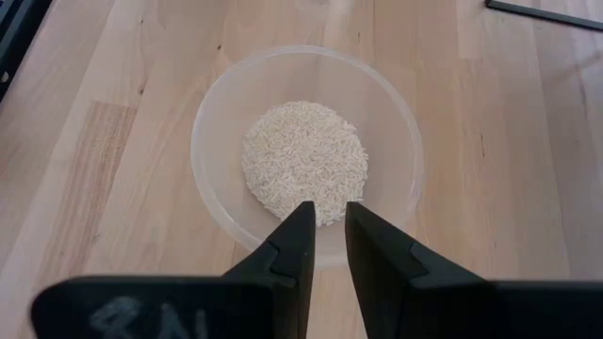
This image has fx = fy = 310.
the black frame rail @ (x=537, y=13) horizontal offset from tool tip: Right: 26 centimeters.
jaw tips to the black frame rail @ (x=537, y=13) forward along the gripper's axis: 29 centimeters.
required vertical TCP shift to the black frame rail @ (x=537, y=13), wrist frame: Up: 10 centimeters.
